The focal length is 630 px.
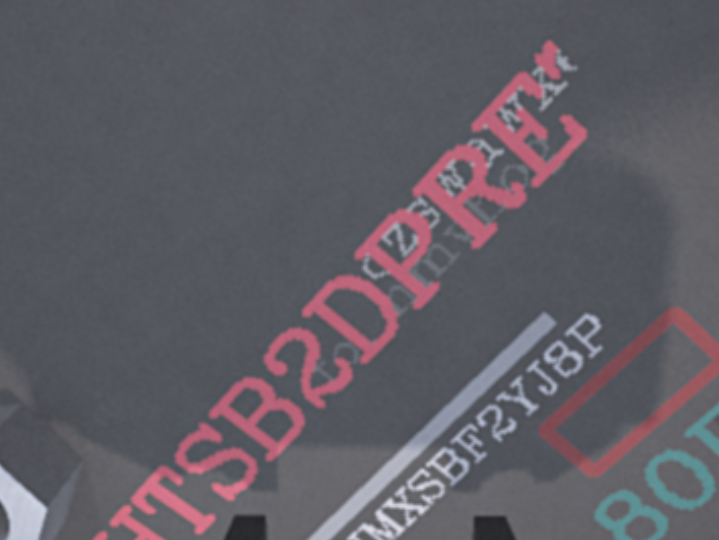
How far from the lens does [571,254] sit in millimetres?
127

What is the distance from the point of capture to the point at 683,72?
116 mm

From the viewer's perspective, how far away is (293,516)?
0.147 meters

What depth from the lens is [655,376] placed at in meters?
0.135

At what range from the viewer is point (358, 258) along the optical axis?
5.05 inches

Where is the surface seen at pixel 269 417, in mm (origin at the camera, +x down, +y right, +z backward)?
(33, -20, -140)

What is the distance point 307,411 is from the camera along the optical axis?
139 millimetres

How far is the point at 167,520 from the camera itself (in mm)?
148

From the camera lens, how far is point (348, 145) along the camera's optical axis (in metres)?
0.121

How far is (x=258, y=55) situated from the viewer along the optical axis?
4.60 inches
